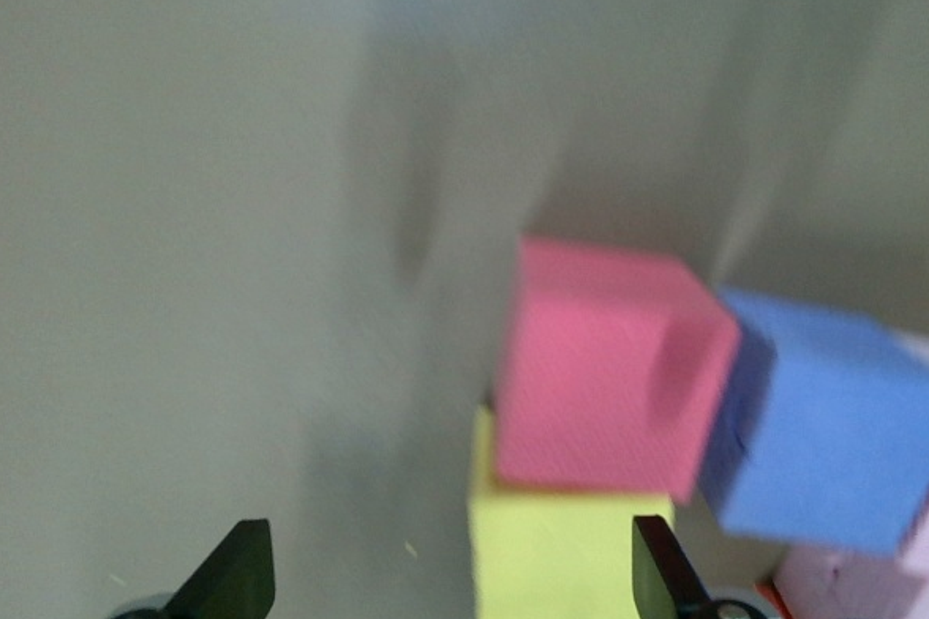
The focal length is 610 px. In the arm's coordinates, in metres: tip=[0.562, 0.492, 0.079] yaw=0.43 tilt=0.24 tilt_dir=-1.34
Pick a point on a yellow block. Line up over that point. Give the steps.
Yellow block: at (550, 550)
Spot straight below the gripper: (473, 382)
Error right in the image ≈ 0.028 m
Error up in the image ≈ -0.029 m
Image right, in the arm's axes = (cos(yaw), sin(yaw)) = (cos(0.43), sin(0.43)) = (0.909, 0.417)
Image up, in the arm's axes = (-sin(yaw), cos(yaw)) = (-0.417, 0.909)
Move = error right * image right + error up * image up = 0.028 * (0.909, 0.417) + (-0.029) * (-0.417, 0.909) = (0.038, -0.015) m
Target = tip + move = (0.562, 0.492) + (0.038, -0.015) = (0.600, 0.477) m
Distance to move = sqrt(0.038^2 + (-0.015)^2) = 0.041 m
Lined up before the move (within 0.02 m)? 0.041 >= 0.02, so no
